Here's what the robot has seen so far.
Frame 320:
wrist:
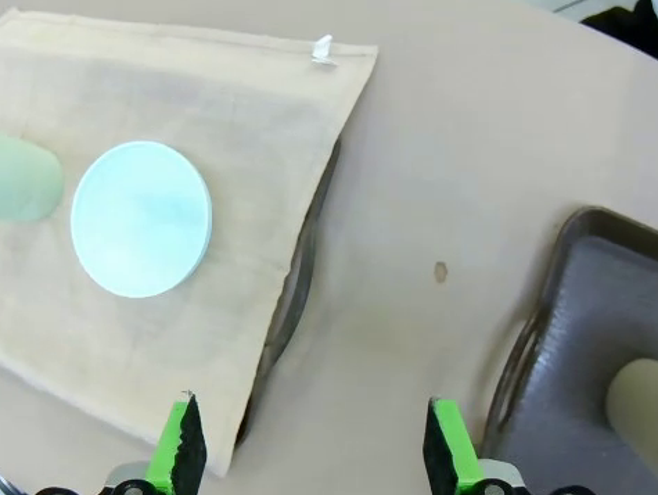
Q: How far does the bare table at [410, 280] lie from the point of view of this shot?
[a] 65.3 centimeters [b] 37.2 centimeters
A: b
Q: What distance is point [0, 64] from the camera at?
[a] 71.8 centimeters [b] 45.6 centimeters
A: b
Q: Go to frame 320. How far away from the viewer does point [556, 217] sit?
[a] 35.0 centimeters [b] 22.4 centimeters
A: a
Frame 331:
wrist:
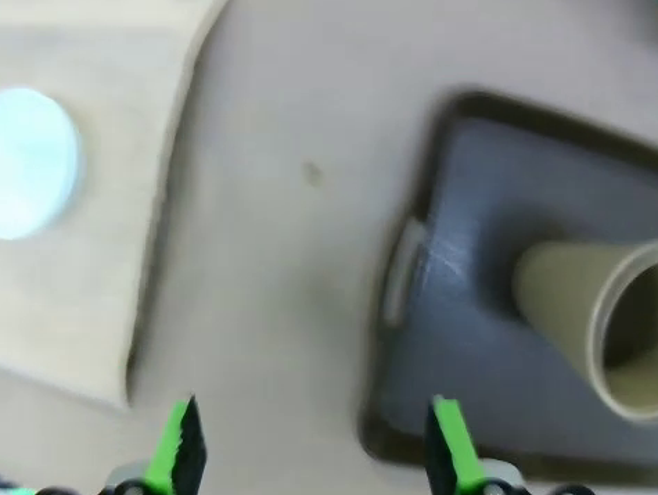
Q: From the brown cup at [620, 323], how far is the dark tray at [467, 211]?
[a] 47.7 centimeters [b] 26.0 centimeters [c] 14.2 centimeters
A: c
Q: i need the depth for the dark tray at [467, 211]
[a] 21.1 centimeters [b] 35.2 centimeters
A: b
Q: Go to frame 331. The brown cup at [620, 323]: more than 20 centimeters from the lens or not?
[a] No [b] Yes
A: b
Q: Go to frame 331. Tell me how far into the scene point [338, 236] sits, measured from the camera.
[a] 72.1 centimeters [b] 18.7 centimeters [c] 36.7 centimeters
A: c
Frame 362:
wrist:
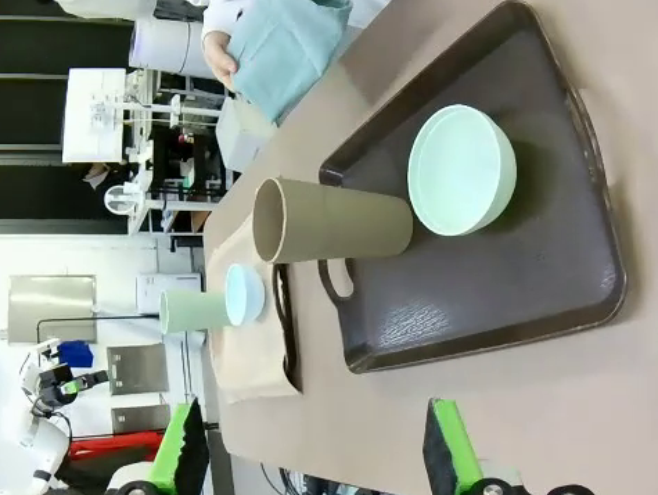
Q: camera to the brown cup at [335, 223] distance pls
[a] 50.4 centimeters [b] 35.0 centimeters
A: a
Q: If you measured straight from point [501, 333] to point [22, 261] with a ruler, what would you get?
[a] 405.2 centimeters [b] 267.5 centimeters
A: a
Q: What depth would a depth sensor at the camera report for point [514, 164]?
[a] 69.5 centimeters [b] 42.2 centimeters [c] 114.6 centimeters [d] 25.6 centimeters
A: b
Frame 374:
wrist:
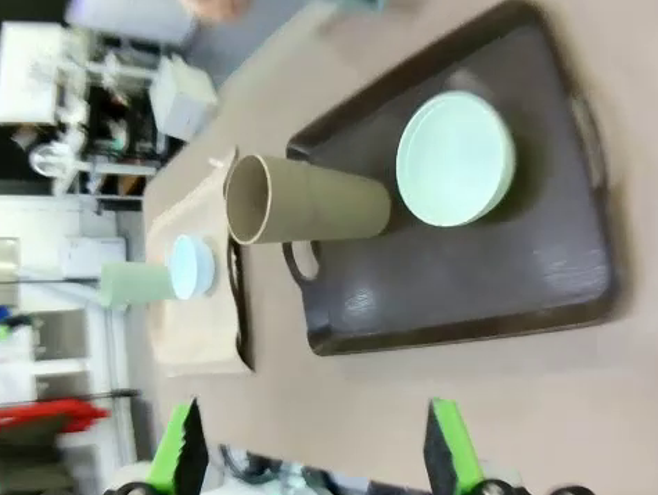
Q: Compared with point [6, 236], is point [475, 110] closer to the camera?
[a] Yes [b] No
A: a
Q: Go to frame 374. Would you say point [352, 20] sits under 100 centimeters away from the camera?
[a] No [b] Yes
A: b
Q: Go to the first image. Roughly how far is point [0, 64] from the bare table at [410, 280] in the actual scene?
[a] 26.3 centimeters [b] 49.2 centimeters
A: b
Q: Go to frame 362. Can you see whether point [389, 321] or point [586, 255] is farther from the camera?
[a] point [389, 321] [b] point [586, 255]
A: a
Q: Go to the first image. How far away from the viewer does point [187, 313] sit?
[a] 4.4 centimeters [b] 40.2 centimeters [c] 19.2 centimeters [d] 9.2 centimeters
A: b
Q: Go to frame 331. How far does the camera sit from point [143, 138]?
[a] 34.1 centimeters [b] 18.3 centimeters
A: a
